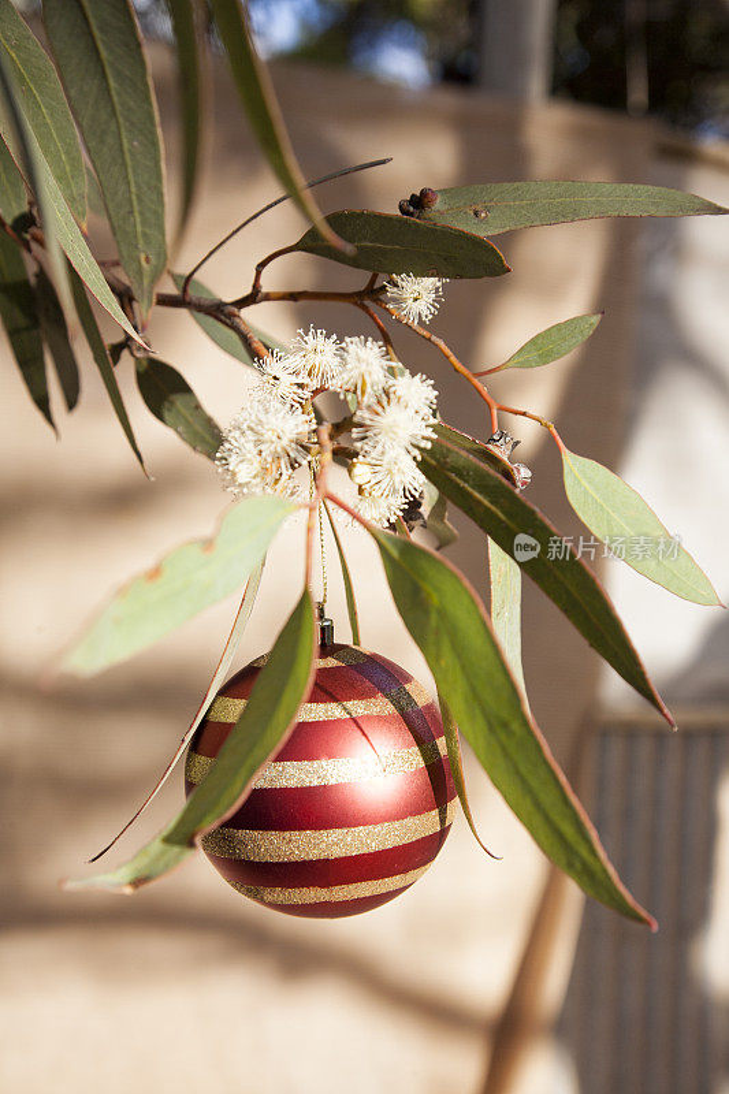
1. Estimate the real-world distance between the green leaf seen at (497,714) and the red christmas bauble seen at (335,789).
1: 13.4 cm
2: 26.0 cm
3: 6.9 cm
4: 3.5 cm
3
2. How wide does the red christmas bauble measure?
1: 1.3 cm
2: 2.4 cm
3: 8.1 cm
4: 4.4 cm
3
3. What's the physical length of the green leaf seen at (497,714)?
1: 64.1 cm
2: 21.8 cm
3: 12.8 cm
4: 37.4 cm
3
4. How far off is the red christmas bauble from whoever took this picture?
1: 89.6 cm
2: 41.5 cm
2
